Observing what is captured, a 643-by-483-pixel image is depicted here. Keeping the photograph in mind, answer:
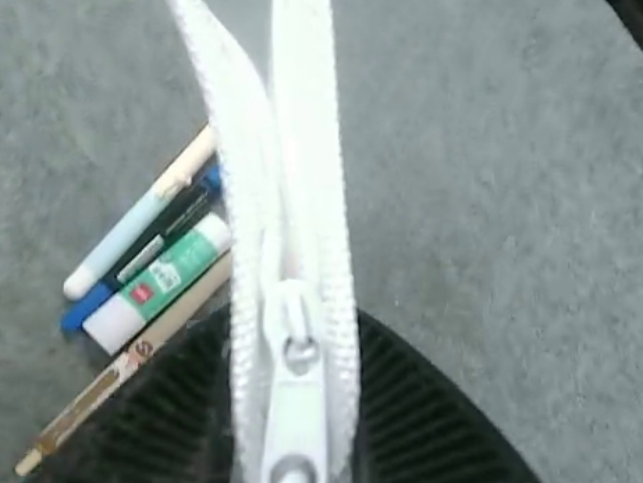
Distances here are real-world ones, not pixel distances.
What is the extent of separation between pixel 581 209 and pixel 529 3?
5.32 inches

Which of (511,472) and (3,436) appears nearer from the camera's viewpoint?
(511,472)

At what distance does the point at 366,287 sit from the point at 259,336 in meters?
0.232

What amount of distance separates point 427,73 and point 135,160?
0.568 feet

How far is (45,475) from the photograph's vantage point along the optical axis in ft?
0.280

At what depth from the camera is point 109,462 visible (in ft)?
0.288

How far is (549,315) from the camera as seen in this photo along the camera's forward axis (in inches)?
14.39

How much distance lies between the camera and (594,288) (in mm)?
377

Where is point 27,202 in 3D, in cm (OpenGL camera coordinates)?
(-13.8, 1.8, -30.3)

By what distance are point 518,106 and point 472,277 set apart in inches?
4.41

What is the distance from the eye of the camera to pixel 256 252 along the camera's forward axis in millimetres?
111

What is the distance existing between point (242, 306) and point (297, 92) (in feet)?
0.129

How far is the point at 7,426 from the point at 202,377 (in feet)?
0.738

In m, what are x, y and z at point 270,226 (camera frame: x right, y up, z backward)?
(-0.009, 0.003, -0.112)

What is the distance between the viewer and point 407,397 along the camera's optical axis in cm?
10.1

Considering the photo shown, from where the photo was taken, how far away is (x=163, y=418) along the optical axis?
0.097 meters

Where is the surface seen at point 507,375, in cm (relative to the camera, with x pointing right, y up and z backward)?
(10.5, -7.6, -35.3)

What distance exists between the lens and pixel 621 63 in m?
0.406

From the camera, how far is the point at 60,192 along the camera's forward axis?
307 millimetres

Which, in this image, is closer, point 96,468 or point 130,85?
point 96,468

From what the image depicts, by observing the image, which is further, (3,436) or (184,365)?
(3,436)
